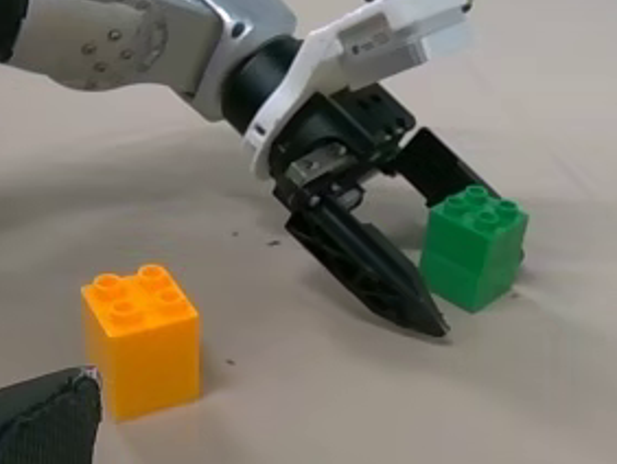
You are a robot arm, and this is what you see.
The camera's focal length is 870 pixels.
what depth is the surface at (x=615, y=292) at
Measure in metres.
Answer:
around 0.385 metres
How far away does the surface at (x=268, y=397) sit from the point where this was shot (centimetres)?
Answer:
around 30.0 centimetres
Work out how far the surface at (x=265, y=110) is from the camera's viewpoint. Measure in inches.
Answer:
around 14.0 inches
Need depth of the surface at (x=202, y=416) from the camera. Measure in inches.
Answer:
around 11.4 inches
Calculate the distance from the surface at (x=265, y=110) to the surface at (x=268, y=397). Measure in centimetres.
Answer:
around 12.0 centimetres
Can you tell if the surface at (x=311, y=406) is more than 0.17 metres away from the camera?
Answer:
yes
